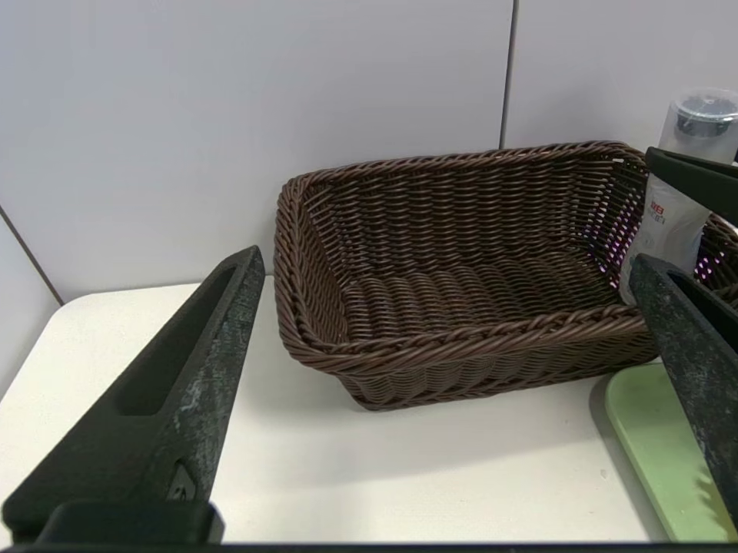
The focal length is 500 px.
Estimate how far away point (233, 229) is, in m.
0.43
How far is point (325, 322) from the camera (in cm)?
34.9
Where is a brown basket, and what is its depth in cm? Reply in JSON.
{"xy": [455, 360], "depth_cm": 26.7}
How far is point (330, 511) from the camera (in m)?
0.30
